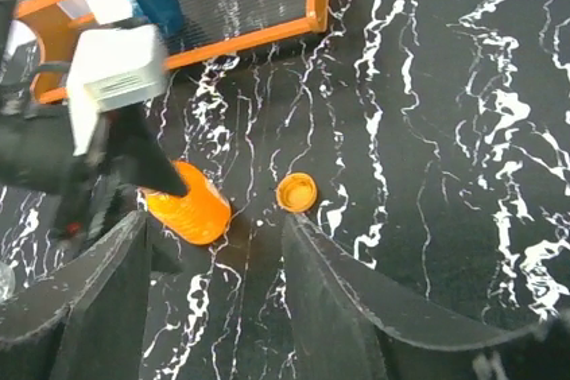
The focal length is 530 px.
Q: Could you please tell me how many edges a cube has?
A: A cube has twelve edges.
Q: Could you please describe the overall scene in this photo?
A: A dark surface with white, marble-like veining fills most of the view, with the dark jaws of a gripper along the bottom edge. Another dark gripper with a white part reaches in from the left, by an orange cylindrical object, and a small round cap lies nearby. Part of an orange-framed tray or rack can be seen at the top left.
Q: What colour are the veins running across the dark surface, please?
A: White.
Q: Looking down from my wrist, is the orange cap at (x=294, y=190) off to my left?
A: no
